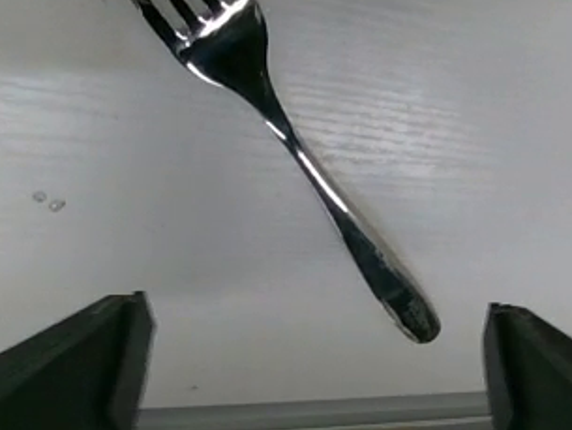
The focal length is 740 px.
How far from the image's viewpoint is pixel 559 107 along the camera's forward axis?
0.237m

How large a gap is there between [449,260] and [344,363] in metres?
0.056

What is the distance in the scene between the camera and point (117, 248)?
0.736 ft

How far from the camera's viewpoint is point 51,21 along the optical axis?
7.28 inches

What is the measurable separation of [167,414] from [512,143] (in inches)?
6.07

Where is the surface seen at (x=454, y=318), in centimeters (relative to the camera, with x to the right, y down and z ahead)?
(6.5, 4.0, 27.9)

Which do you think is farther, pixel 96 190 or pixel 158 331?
pixel 158 331

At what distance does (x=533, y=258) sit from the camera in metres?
0.272

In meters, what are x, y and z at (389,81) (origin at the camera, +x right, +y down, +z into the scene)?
(0.031, -0.039, 0.216)

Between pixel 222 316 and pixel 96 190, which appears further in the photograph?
pixel 222 316

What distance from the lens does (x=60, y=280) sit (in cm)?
22.6

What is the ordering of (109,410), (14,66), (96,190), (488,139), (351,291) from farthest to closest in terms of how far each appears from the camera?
1. (351,291)
2. (488,139)
3. (96,190)
4. (14,66)
5. (109,410)

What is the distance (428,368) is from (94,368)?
189 millimetres

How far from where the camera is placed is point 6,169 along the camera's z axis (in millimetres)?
203

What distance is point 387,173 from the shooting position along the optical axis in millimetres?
234

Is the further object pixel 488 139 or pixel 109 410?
pixel 488 139

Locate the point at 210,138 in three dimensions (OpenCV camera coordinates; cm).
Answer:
(-2.1, -2.2, 21.2)

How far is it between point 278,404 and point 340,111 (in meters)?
0.121

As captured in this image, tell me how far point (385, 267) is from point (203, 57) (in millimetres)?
98

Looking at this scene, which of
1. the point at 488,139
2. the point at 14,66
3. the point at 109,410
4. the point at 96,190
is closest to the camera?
the point at 109,410

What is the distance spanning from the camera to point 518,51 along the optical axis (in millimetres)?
221

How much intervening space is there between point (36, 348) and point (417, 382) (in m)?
0.204

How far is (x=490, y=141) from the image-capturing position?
23.7cm
